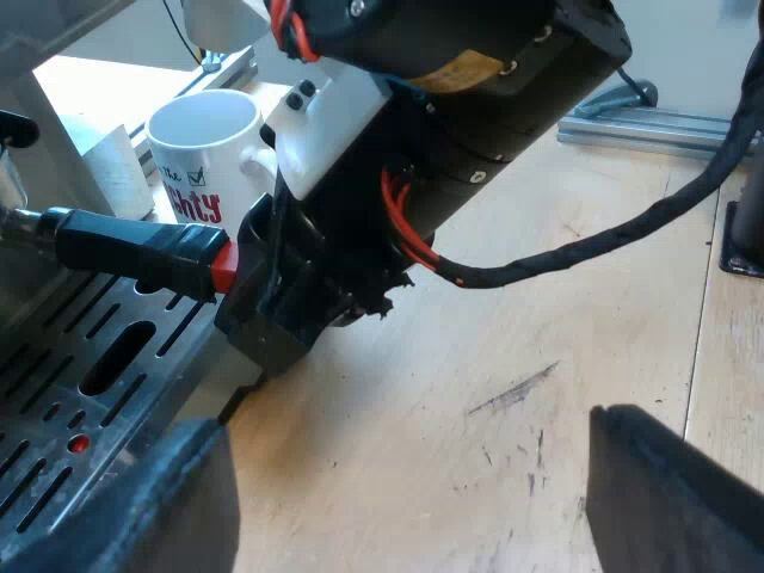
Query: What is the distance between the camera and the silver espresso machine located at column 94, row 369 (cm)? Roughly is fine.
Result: 39
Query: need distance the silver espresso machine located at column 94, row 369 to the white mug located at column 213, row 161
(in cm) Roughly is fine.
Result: 17
